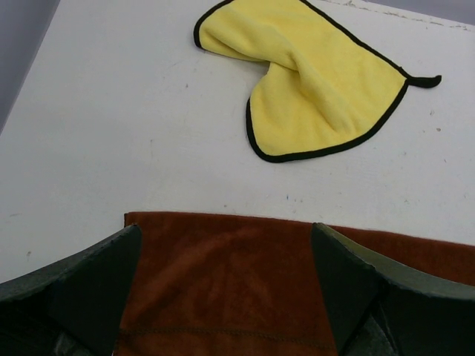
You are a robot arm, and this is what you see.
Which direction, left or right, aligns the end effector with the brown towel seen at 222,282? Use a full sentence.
The brown towel seen at 222,282 lies to the gripper's left.
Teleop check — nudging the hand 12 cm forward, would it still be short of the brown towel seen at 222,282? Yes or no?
No
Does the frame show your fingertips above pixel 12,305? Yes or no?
Yes.
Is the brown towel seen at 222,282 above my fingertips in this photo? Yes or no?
No.
